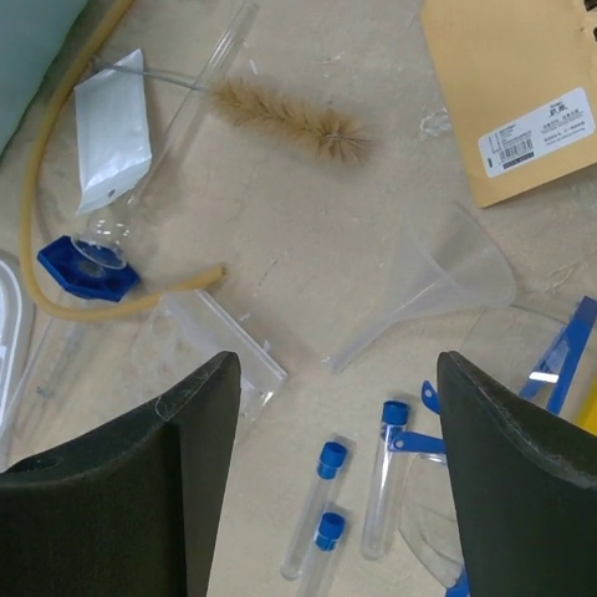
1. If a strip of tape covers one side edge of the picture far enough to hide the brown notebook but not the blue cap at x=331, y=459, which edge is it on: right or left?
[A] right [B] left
[A]
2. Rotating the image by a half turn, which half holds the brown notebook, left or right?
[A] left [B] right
[A]
